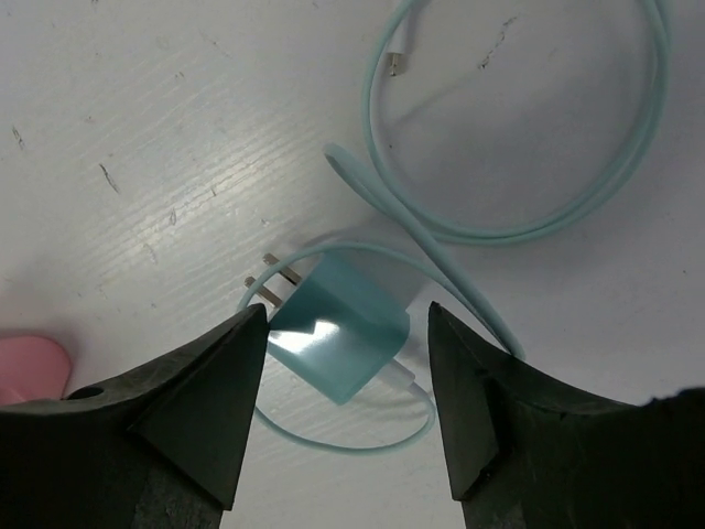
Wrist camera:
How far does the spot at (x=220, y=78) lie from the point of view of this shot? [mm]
Approximately 150 mm.
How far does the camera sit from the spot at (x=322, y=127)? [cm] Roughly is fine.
The spot at (x=322, y=127) sits about 15 cm away.
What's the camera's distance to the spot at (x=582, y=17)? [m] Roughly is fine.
It's roughly 0.13 m from the lens.
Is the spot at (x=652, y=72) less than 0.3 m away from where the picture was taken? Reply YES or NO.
YES
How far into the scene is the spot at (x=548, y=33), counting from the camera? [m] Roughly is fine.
Around 0.14 m.
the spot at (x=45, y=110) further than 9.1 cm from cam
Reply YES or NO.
YES
